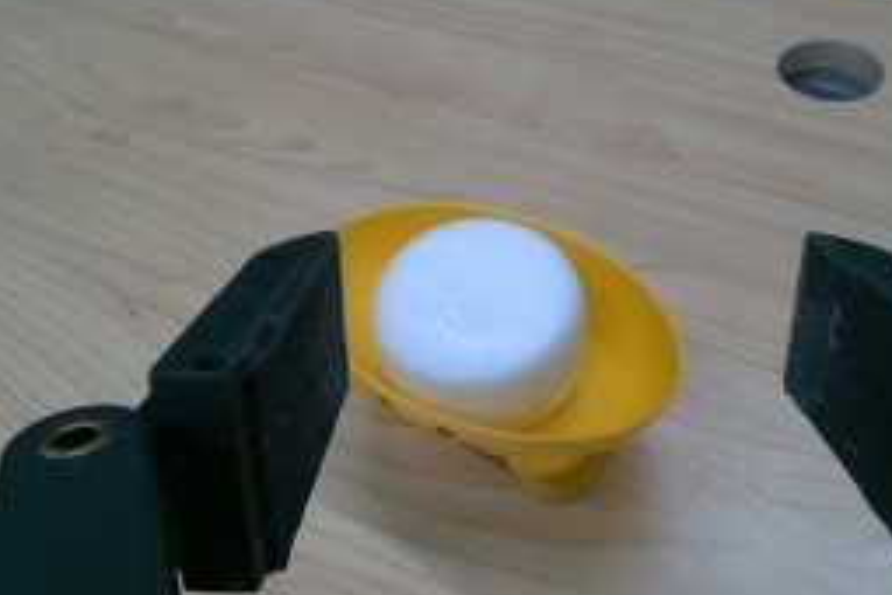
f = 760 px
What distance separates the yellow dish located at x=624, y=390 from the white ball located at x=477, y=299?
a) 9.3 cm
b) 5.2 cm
b
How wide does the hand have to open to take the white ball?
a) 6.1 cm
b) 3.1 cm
a
